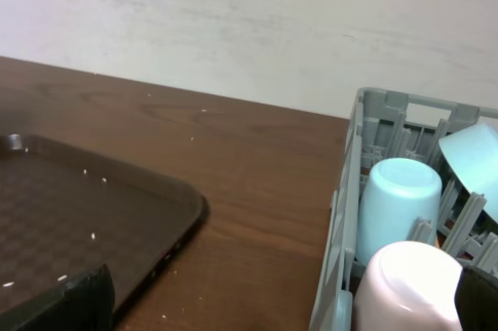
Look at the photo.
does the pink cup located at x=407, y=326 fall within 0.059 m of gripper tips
no
